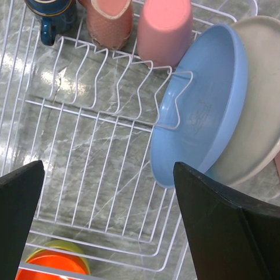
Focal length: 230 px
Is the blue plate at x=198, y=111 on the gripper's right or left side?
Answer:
Confirmed: right.
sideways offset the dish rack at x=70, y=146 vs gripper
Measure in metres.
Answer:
Should be 0.074 metres to the left.
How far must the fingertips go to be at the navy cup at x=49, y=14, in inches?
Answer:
Distance is 9.4 inches.
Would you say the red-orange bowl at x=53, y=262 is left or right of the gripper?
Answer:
That's left.
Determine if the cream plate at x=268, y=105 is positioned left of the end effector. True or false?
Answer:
False
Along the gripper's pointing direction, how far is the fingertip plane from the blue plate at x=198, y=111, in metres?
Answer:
Around 0.129 metres to go.
